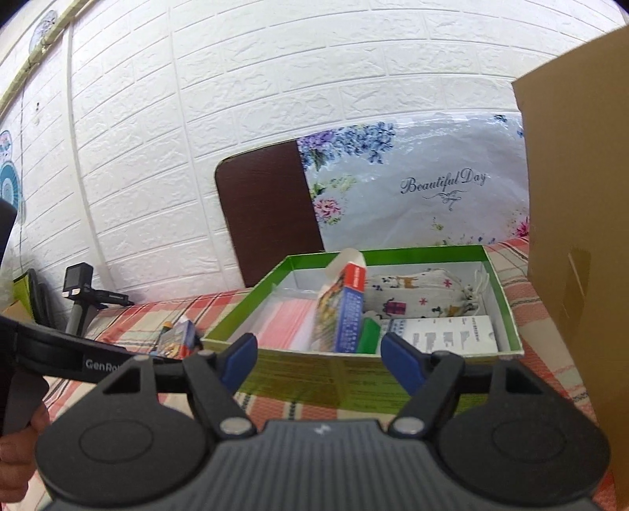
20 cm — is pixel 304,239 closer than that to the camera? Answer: no
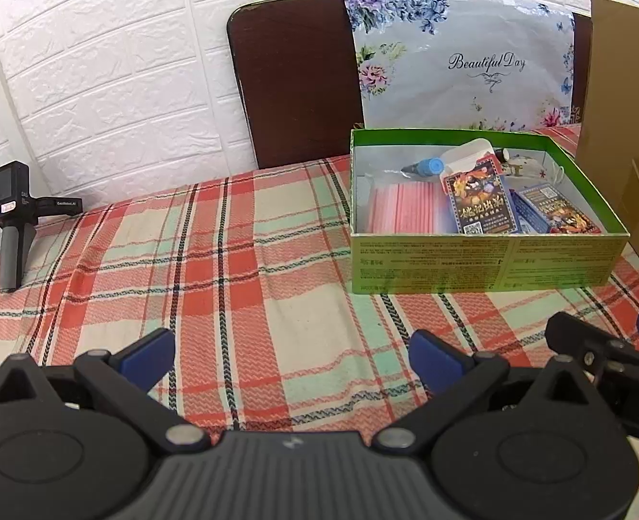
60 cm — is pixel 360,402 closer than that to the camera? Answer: yes
